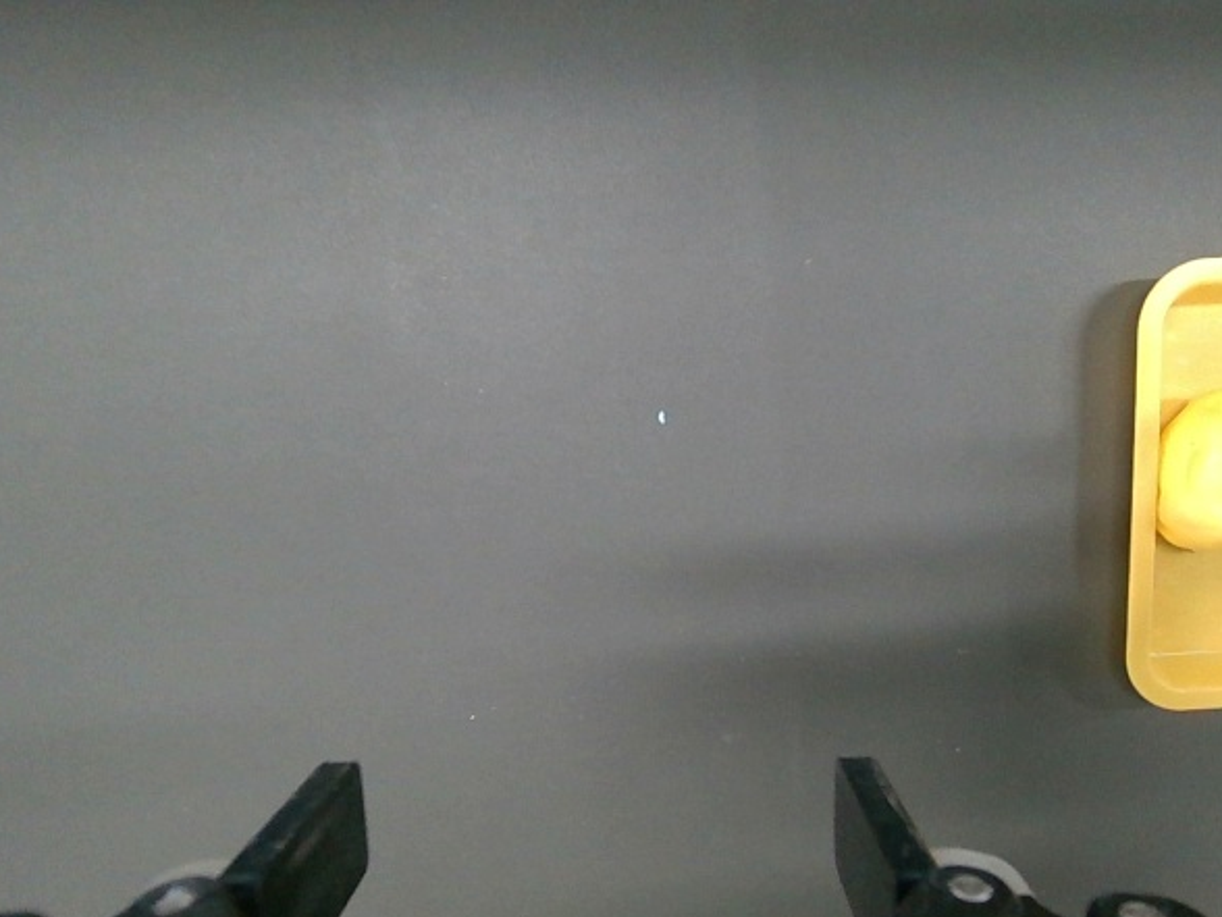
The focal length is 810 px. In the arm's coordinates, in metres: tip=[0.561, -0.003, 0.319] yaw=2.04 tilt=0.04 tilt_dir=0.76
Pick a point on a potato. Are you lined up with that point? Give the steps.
Potato: pixel (1216, 470)
Going straight down, the gripper lands at: (630, 542)
Offset right in the picture ≈ 0.324 m
Offset up in the picture ≈ 0.040 m
Picture right, in the arm's axes = (cos(yaw), sin(yaw)) = (cos(2.04), sin(2.04)) = (-0.452, 0.892)
Picture up, in the arm's axes = (-sin(yaw), cos(yaw)) = (-0.892, -0.452)
Move = offset right × picture right + offset up × picture up = 0.324 × (-0.452, 0.892) + 0.040 × (-0.892, -0.452) = (-0.182, 0.271) m
New position = tip + move = (0.561, -0.003) + (-0.182, 0.271) = (0.379, 0.268) m
Length of the move = √((-0.182)² + 0.271²) = 0.326 m
Lined up (within 0.02 m)? 0.326 ≥ 0.02, so no
